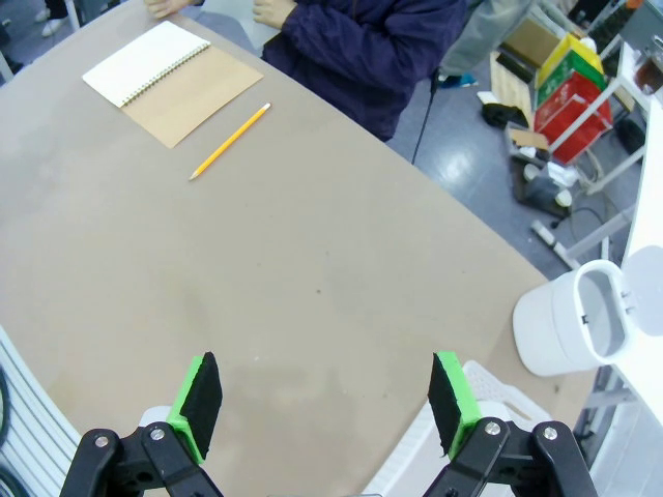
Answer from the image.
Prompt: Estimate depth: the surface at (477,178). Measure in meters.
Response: About 1.72m.

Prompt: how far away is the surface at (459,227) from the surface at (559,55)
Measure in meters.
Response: ~2.42m

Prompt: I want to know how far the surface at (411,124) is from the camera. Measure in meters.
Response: 1.76m or so.

